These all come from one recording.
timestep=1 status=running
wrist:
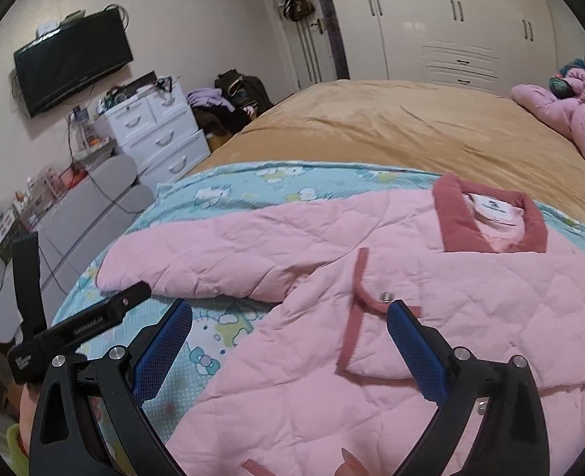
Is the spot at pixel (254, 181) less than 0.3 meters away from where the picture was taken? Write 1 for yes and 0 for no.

0

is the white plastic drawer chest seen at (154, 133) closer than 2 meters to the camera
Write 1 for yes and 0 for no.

1

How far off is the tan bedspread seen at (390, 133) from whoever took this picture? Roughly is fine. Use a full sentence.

Relative to the camera, the tan bedspread seen at (390, 133) sits at a depth of 0.59 meters.

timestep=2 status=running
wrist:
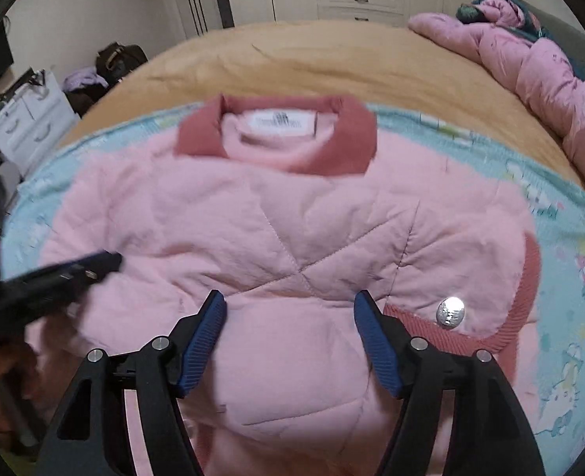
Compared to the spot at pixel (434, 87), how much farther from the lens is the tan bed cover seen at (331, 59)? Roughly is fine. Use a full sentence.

Subtracting the depth of the spot at pixel (434, 87) from that of the tan bed cover seen at (331, 59) gives 0.08 meters.

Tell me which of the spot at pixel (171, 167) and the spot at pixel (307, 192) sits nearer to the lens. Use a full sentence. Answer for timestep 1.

Checking the spot at pixel (171, 167) against the spot at pixel (307, 192), the one with less depth is the spot at pixel (307, 192).

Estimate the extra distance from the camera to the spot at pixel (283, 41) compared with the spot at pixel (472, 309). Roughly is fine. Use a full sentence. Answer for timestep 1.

Relative to the spot at pixel (472, 309), the spot at pixel (283, 41) is further back by 2.17 meters.

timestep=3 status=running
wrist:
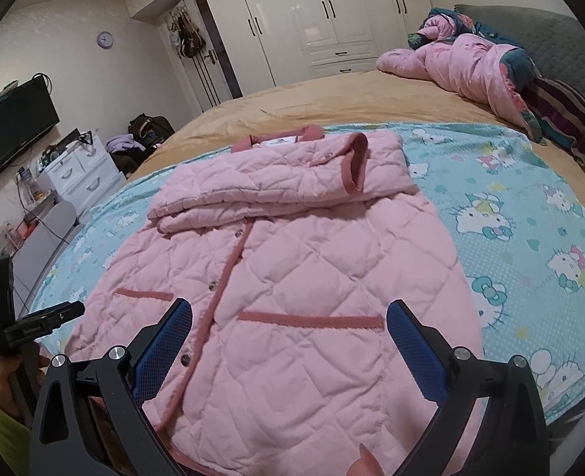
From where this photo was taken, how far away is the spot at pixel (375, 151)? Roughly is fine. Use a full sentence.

From the lens, the spot at pixel (375, 151) is about 0.36 meters away.

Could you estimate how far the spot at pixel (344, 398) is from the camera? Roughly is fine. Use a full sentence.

The camera sees the spot at pixel (344, 398) at a depth of 0.15 meters.

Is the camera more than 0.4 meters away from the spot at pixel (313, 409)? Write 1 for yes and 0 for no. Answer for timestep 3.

0

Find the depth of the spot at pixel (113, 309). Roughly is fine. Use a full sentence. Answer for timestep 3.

The estimated depth of the spot at pixel (113, 309) from the camera is 0.28 meters.

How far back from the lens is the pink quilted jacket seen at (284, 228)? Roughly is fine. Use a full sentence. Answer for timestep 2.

From where the picture was taken, the pink quilted jacket seen at (284, 228) is about 0.12 meters away.

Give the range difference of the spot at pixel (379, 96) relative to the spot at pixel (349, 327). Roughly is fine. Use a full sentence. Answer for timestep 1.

With the spot at pixel (349, 327) set to zero depth, the spot at pixel (379, 96) sits at 0.72 meters.

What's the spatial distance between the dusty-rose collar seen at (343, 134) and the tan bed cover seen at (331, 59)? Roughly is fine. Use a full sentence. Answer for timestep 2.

Measured in 3D, the distance from the dusty-rose collar seen at (343, 134) to the tan bed cover seen at (331, 59) is 0.40 meters.

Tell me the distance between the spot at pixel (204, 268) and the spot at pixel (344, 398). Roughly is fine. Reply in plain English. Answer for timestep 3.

Straight-line distance, the spot at pixel (204, 268) to the spot at pixel (344, 398): 0.24 meters.

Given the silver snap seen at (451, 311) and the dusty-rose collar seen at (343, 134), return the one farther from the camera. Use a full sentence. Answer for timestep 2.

Of the pair the silver snap seen at (451, 311) and the dusty-rose collar seen at (343, 134), the one farther out is the dusty-rose collar.

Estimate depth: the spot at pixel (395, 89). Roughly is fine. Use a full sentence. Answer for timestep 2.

From the lens, the spot at pixel (395, 89) is about 0.35 meters away.

